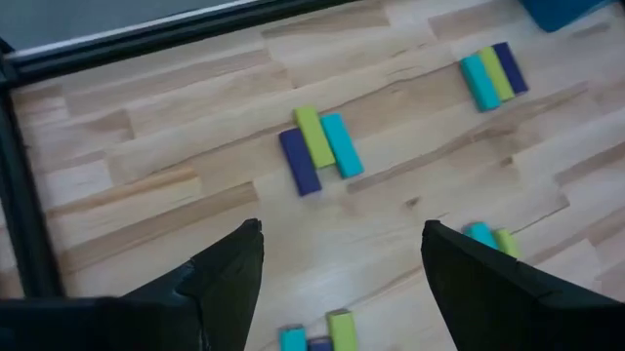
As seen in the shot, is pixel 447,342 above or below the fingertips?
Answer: Below
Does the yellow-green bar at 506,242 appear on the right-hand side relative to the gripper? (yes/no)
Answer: Yes
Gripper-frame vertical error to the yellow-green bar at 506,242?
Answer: Down 13.4 centimeters
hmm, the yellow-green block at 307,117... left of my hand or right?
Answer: Left
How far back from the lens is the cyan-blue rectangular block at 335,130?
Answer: 36.5 centimeters
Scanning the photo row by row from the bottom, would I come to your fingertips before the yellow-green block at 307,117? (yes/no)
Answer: Yes
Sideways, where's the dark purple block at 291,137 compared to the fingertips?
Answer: Left 3.8 centimeters
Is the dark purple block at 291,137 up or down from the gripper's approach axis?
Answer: Down
